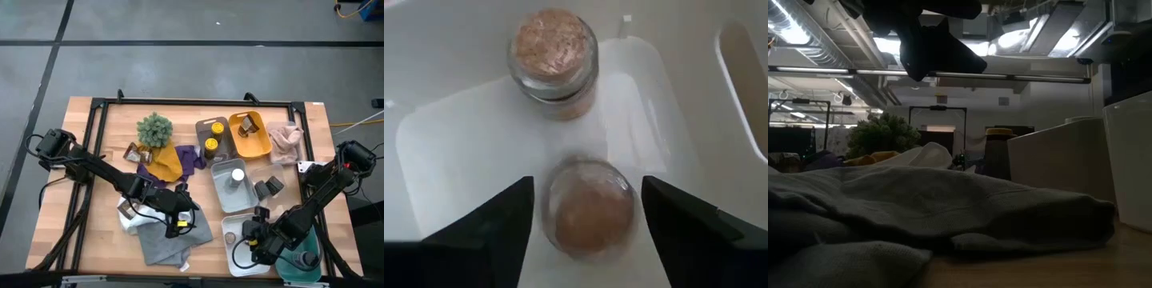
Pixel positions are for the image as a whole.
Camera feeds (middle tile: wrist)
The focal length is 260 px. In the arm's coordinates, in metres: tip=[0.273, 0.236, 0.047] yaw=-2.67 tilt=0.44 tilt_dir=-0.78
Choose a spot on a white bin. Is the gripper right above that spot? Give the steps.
White bin: at (748, 127)
Where the gripper would land: (590, 187)
Error right in the image ~ 0.067 m
Error up in the image ~ 0.025 m
Image right, in the arm's axes = (cos(yaw), sin(yaw)) = (cos(-2.67), sin(-2.67)) = (-0.891, -0.454)
Image up, in the arm's axes = (-sin(yaw), cos(yaw)) = (0.454, -0.891)
Move = error right * image right + error up * image up = 0.067 * (-0.891, -0.454) + 0.025 * (0.454, -0.891) = (-0.048, -0.053) m
Target = tip + move = (0.273, 0.236) + (-0.048, -0.053) = (0.225, 0.183) m
Length of the move = sqrt((-0.048)**2 + (-0.053)**2) = 0.072 m
Lined up (within 0.02 m)? 0.072 >= 0.02, so no
